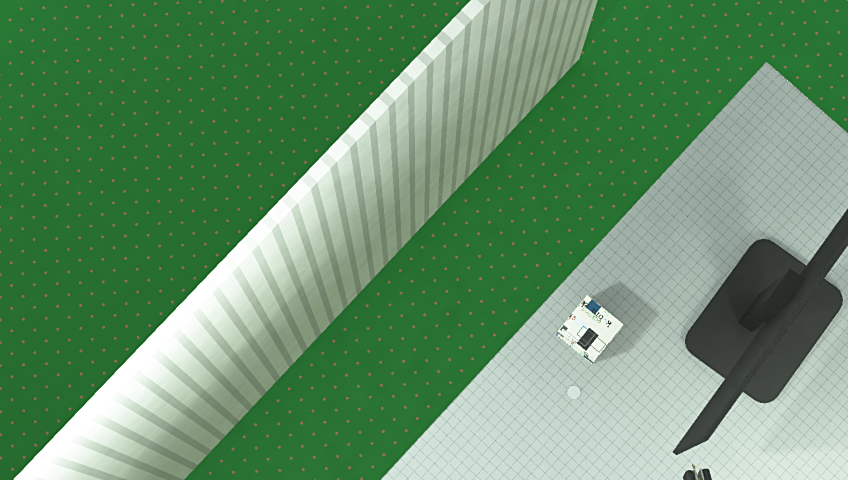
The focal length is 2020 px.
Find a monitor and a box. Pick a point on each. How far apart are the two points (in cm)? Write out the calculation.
Monitor: pixel (750, 314), depth ≈ 303.4 cm
Box: pixel (589, 329), depth ≈ 308.1 cm
Difference in the image plane ≈ 23.9 cm
Depth difference = 308.1 − 303.4 = 4.7 cm
Straight-line distance = √(difference in the image plane² + depth difference²) = √(23.9² + 4.7²) = 24.4 cm
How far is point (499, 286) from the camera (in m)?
4.009
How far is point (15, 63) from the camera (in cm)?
408.1
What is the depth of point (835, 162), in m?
3.192
